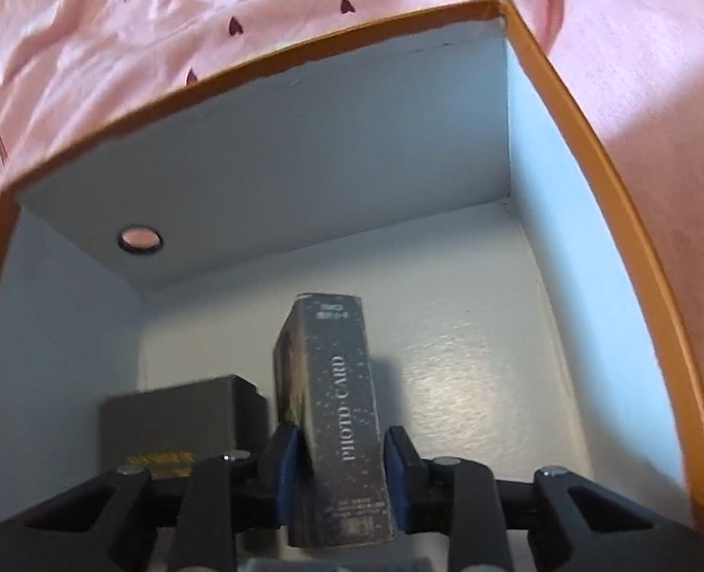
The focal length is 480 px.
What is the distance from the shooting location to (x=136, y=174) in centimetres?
18.4

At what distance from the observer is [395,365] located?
0.213 metres

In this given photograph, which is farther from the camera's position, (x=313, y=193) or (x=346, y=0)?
(x=346, y=0)

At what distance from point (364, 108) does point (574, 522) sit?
0.152m

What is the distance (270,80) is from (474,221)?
0.395 ft

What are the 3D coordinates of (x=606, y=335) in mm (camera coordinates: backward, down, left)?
(-131, 14, -76)

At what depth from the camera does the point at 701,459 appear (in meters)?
0.074

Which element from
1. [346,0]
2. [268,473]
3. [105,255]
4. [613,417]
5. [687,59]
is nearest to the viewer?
[268,473]

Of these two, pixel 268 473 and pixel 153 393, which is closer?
pixel 268 473

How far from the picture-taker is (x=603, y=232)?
115mm

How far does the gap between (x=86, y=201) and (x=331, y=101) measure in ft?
0.374

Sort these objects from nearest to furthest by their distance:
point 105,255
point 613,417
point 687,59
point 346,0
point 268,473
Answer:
1. point 268,473
2. point 613,417
3. point 687,59
4. point 105,255
5. point 346,0

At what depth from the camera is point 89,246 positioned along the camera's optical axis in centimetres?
21.8

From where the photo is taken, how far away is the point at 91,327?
0.217 m

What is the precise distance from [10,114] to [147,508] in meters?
0.486

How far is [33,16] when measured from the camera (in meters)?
0.605

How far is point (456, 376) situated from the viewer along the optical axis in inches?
7.99

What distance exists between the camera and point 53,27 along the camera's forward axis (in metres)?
0.445

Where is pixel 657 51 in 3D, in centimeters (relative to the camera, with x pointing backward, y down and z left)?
(-17.7, -11.1, -14.2)

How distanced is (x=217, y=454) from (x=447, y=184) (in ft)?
0.503

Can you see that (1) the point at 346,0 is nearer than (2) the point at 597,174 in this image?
No

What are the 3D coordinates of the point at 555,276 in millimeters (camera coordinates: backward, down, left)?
(-189, -5, -83)

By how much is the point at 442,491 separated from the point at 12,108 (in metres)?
0.522
